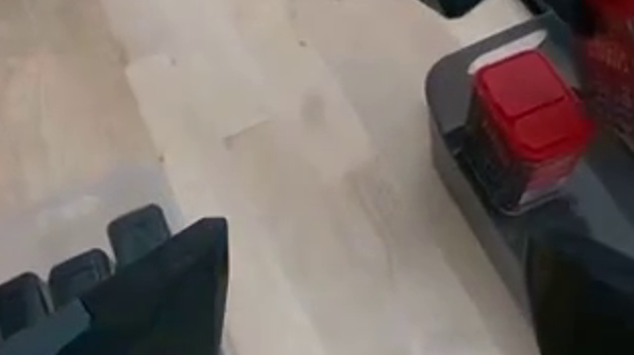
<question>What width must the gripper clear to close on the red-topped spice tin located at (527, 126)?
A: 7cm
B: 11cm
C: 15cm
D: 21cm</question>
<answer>A</answer>
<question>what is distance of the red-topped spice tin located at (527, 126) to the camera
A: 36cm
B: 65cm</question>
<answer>A</answer>
